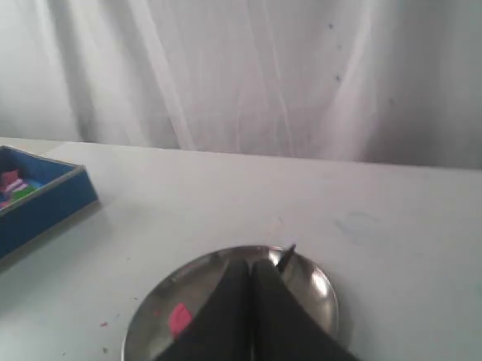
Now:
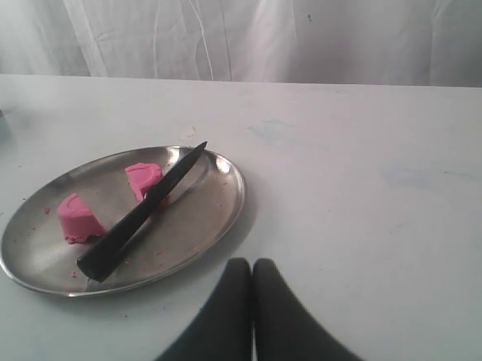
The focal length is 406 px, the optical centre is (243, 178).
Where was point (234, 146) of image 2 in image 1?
[321, 245]
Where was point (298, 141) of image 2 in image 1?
[386, 242]
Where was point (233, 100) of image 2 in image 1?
[315, 182]
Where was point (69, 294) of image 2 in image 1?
out of view
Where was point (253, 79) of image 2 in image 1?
[333, 152]
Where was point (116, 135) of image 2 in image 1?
[209, 225]
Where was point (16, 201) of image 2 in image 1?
[130, 302]
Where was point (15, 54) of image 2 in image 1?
[113, 121]
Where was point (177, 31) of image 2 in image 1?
[259, 108]
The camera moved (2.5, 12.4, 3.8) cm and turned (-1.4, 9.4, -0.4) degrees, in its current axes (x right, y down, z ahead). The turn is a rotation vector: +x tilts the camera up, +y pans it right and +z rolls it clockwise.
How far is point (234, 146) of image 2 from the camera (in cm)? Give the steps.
Match in image 1: (321, 245)
Lens distortion: small
Corrected for the turn = (321, 245) rotated by (1.4, -9.4, 0.4) degrees = (253, 234)
Parallax in y = 234 - 146 = 88 px
Pixels from centre = 234 - 178 = 56 px
Depth = (focal length × move down - pixels from centre × move ahead) / parallax = (406 × 12.4 - 56 × 3.8) / 88 = (5034.4 - 212.8) / 88 = 4821.6 / 88 = 54.8 cm
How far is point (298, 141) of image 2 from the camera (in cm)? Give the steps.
Match in image 1: (386, 242)
Lens distortion: small
Corrected for the turn = (386, 242) rotated by (1.4, -9.4, 0.4) degrees = (314, 230)
Parallax in y = 230 - 141 = 89 px
Pixels from centre = 230 - 178 = 52 px
Depth = (focal length × move down - pixels from centre × move ahead) / parallax = (406 × 12.4 - 52 × 3.8) / 89 = (5034.4 - 197.6) / 89 = 4836.8 / 89 = 54.3 cm
